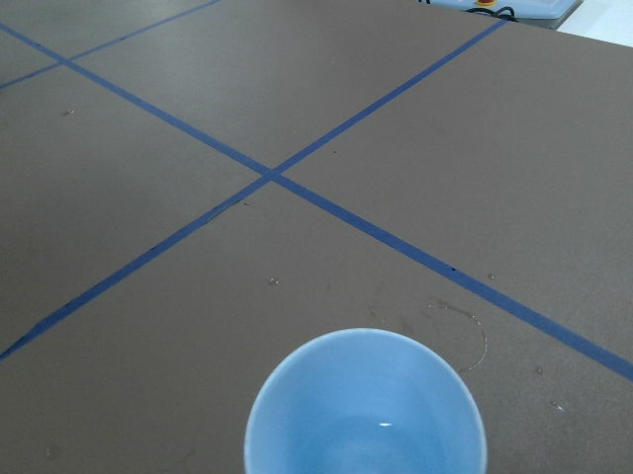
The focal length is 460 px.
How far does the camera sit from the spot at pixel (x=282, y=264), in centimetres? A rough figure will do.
Approximately 31 centimetres.
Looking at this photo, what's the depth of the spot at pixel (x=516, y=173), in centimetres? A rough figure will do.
36 centimetres or so.
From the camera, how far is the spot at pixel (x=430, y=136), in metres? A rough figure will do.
I'd say 0.41 metres.
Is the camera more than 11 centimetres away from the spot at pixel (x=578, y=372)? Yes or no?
yes
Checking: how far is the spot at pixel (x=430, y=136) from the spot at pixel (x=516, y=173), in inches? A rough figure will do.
My estimate is 3 inches.
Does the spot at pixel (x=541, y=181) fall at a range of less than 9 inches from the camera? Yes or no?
no
